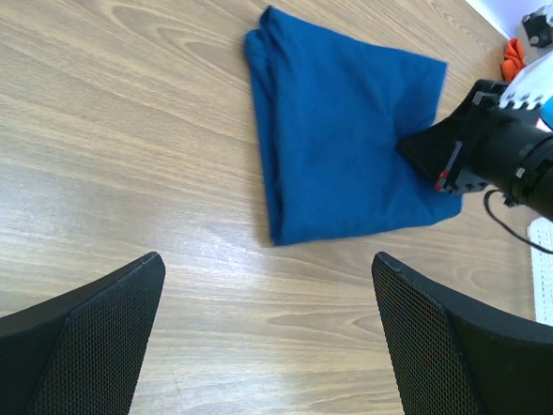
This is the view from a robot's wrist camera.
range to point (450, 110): 51.2cm
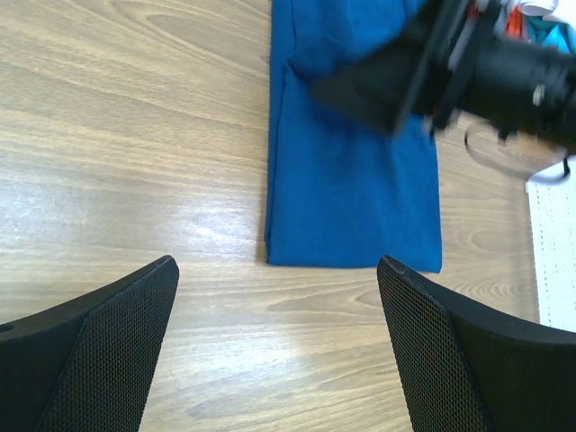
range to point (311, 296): 31.1cm
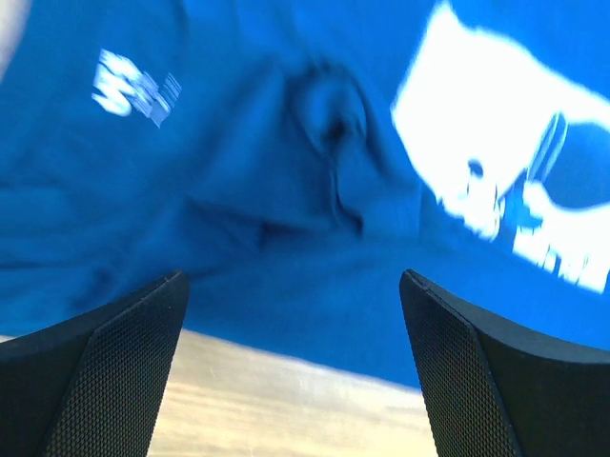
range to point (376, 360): 22.3cm
